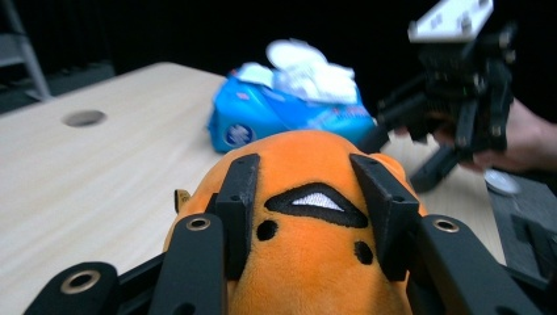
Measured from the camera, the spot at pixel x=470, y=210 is 316 mm away.
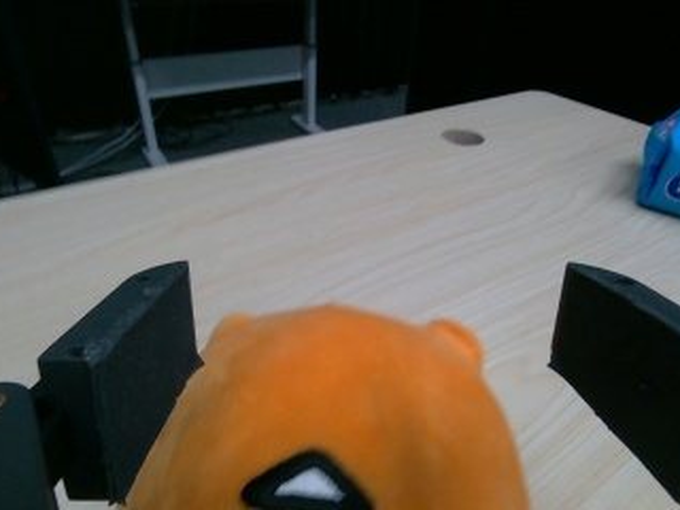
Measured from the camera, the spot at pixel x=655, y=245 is 375 mm away.
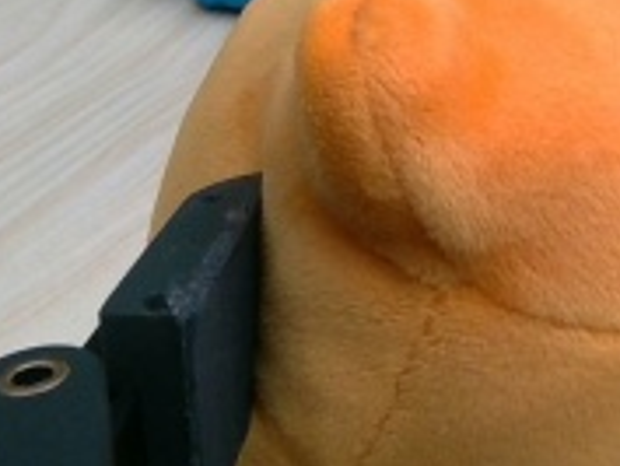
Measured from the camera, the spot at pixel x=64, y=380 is 68 mm away.
